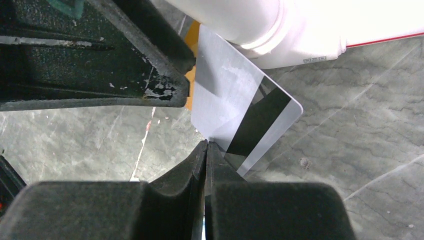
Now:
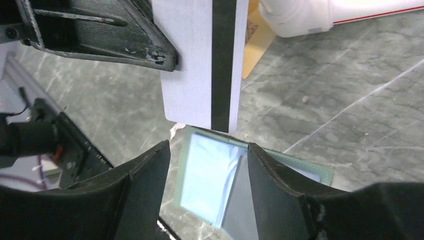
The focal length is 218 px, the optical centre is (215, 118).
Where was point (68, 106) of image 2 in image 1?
[6, 149]
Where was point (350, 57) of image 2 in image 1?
[375, 98]
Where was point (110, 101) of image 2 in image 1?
[50, 147]
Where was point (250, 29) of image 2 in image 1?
hidden
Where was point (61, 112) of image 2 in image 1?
[2, 156]
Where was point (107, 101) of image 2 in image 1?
[47, 147]
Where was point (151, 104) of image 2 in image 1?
[97, 154]
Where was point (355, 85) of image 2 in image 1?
[386, 145]
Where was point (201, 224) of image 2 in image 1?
out of view
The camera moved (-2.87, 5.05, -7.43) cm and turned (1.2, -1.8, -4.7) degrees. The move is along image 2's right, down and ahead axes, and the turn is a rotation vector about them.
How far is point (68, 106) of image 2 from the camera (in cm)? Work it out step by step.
Match in image 1: (6, 149)
Lens distortion: small
Without the rotation = (6, 149) rotated by (-1.2, 1.8, 4.7) degrees = (16, 136)
Shift in x = 16 - 68 = -52 px
Pixels from centre = 16 - 215 = -199 px
Depth = (focal length · move right - pixels from centre · move ahead) / shift = (218 · (-2.87) - (-199) · (-7.43)) / (-52) = (-625.66 - 1478.57) / (-52) = -2104.23 / (-52) = 40.5 cm
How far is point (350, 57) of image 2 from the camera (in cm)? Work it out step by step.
Match in image 1: (375, 98)
Lens distortion: small
Without the rotation = (375, 98) rotated by (-1.2, 1.8, 4.7) degrees = (387, 116)
Shift in y = 116 - 57 = 59 px
Pixels from centre = 116 - 118 = -2 px
Depth = (focal length · move down - pixels from centre · move ahead) / shift = (218 · 5.05 - (-2) · (-7.43)) / 59 = (1100.9 - 14.86) / 59 = 1086.04 / 59 = 18.4 cm
